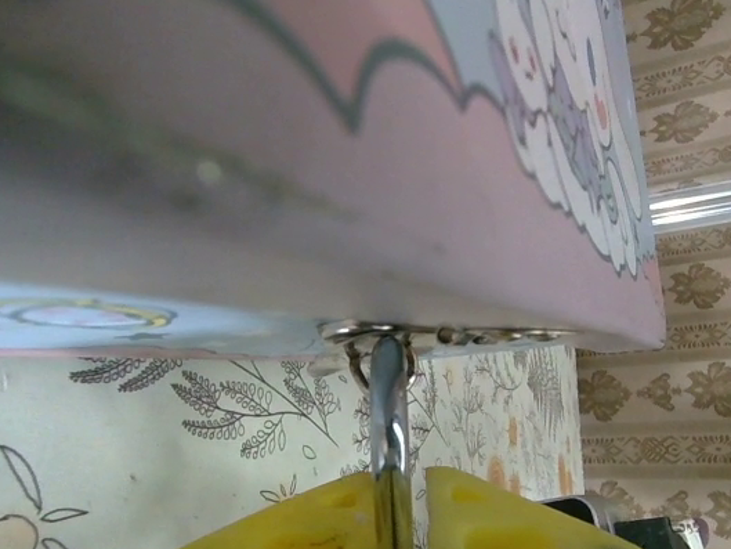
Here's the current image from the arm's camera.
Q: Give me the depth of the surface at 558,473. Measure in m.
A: 0.455 meters
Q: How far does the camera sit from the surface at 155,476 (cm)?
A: 10.1 centimeters
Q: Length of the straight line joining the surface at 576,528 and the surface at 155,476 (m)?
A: 0.075 meters
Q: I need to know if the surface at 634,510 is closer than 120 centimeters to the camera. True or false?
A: true
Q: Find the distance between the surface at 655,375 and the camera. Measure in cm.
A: 65.1 centimeters
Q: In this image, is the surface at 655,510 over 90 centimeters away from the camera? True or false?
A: false
